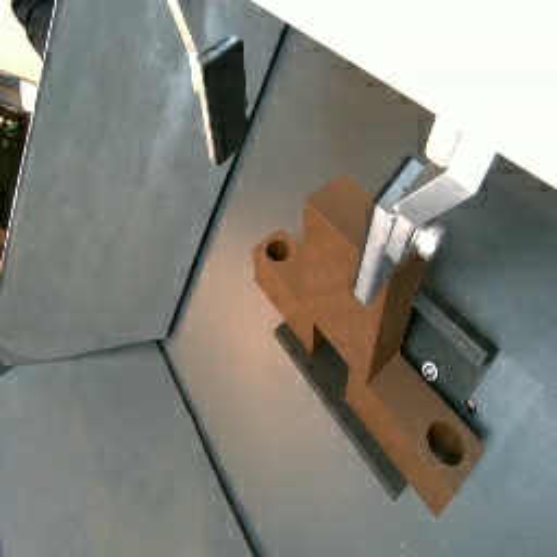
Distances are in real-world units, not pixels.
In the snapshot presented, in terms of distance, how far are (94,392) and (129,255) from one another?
0.131m

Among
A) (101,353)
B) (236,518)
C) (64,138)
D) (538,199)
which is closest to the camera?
(538,199)

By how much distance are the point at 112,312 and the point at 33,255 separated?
101mm

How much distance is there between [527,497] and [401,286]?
0.405 feet

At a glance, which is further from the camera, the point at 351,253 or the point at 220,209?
the point at 220,209

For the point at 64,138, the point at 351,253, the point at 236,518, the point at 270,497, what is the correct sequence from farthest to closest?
1. the point at 64,138
2. the point at 236,518
3. the point at 270,497
4. the point at 351,253

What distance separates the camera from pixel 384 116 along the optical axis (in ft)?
0.854

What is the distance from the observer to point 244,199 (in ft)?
1.154

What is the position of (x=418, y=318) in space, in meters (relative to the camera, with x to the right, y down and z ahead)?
(0.099, 0.021, 0.230)

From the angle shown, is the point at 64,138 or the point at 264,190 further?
the point at 64,138

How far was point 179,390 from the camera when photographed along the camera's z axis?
401 millimetres

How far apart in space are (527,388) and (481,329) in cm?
3.3

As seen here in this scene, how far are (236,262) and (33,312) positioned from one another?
0.264 meters

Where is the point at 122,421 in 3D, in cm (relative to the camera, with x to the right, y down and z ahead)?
(-16.8, 12.1, 37.9)

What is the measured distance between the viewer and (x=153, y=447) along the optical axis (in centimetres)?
36.1

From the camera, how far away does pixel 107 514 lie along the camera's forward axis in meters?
0.331

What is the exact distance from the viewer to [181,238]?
379 mm

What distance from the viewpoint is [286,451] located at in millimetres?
298

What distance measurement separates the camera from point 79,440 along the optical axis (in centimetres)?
37.2

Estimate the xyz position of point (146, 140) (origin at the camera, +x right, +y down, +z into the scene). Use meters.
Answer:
(-0.132, -0.109, 0.355)

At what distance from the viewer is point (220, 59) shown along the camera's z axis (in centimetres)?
13.8

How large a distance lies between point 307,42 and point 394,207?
0.843 ft

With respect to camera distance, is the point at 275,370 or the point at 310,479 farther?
the point at 275,370
